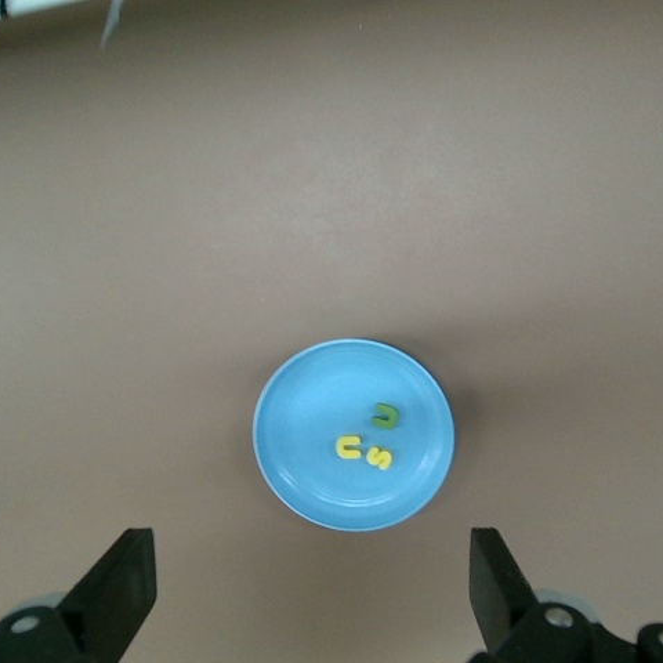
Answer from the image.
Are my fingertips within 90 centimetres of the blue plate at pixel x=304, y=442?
yes
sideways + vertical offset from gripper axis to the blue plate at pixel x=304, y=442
left by 3.5 centimetres; down by 7.9 centimetres
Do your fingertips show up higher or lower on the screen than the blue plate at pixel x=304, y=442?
lower
